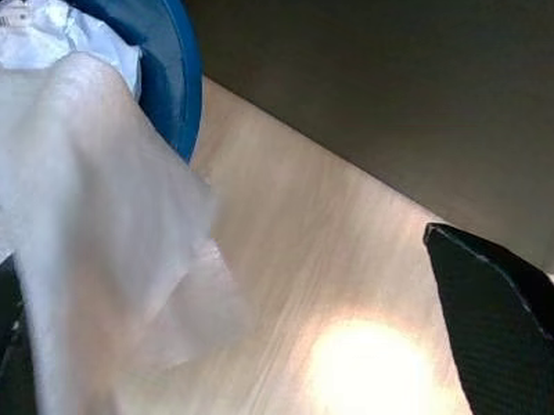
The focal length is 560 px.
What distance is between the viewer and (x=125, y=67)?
0.47 meters

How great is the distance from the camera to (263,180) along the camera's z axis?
71.2 cm

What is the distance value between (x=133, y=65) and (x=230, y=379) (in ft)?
1.31

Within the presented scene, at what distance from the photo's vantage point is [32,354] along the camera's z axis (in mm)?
78

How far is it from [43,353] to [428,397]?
775 millimetres

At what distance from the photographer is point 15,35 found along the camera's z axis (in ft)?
1.51

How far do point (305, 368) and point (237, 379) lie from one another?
3.49 inches

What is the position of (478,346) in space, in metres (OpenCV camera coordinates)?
(0.034, 0.023, 0.101)

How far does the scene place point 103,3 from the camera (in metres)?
0.46

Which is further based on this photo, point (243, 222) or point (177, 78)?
point (243, 222)

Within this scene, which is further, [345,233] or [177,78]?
[345,233]

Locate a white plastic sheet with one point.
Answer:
(101, 256)

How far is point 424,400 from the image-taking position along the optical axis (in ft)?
2.56

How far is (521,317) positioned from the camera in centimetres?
8.9

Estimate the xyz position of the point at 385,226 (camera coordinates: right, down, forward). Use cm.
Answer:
(14.2, 2.3, 77.0)

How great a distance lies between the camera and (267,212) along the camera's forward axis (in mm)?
713

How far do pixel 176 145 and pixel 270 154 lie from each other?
304mm
